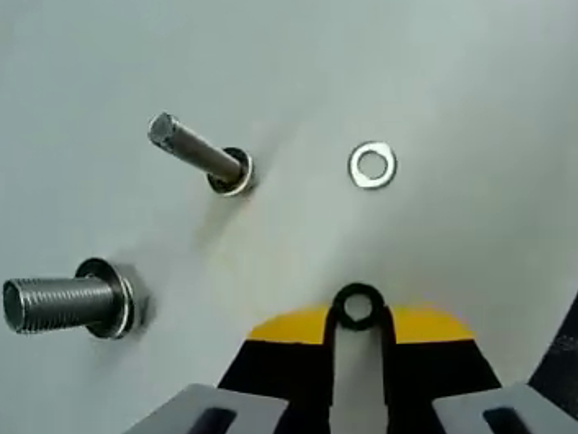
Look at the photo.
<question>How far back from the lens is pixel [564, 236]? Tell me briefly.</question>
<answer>The camera sees pixel [564, 236] at a depth of 115 mm.</answer>
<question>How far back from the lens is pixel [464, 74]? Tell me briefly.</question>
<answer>The camera sees pixel [464, 74] at a depth of 131 mm.</answer>
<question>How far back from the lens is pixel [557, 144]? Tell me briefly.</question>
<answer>The camera sees pixel [557, 144] at a depth of 118 mm.</answer>
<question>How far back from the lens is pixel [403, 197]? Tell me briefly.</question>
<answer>The camera sees pixel [403, 197] at a depth of 133 mm.</answer>
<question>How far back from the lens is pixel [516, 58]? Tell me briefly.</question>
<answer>The camera sees pixel [516, 58] at a depth of 125 mm.</answer>
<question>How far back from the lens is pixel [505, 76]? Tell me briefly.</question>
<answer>The camera sees pixel [505, 76] at a depth of 126 mm.</answer>
